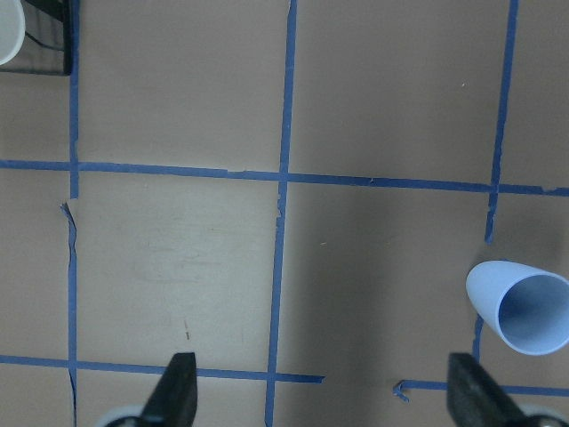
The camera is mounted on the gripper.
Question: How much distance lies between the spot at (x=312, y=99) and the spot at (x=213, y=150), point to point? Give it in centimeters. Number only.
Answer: 12.6

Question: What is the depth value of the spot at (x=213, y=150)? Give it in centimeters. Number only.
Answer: 46.9

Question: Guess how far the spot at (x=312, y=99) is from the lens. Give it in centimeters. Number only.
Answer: 46.2

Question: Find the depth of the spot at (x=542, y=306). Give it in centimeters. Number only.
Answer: 42.8

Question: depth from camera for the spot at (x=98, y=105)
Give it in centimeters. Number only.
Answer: 46.5

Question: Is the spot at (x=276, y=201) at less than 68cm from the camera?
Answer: yes

